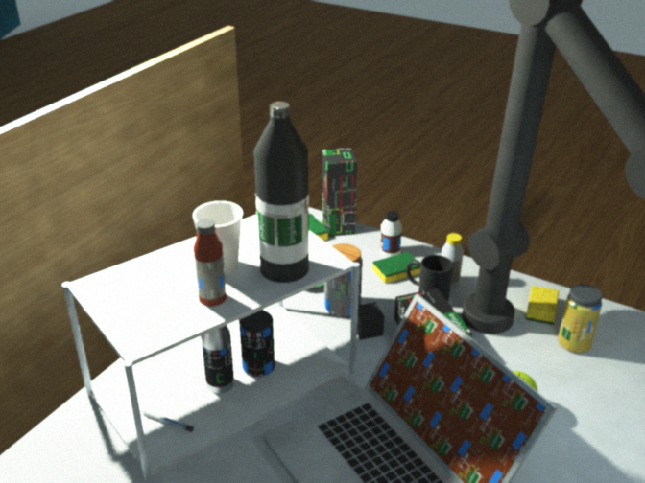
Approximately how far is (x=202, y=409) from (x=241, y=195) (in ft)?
2.853

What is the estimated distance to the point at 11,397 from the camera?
64.24 inches

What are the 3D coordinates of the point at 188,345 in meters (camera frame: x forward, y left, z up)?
(1.600, 0.277, -0.215)

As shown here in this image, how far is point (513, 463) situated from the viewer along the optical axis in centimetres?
122.7

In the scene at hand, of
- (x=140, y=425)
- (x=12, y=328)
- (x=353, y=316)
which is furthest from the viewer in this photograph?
(x=12, y=328)

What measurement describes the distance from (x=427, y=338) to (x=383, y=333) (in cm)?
24.0

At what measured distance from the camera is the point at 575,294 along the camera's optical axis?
153.2 cm

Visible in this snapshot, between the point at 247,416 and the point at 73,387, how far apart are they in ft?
1.908

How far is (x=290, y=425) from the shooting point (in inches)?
55.13

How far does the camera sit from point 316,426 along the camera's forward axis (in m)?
1.397

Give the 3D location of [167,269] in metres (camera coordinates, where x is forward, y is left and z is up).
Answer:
(1.379, 0.276, -0.050)

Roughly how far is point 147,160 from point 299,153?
0.675 metres

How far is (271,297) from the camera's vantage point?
1.311 metres

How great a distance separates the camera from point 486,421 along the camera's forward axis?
127.7 cm

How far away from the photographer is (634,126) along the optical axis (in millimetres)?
1170

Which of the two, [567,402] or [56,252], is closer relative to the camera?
[567,402]

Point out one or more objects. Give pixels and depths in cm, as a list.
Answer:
- bottle (391,235): 183.3 cm
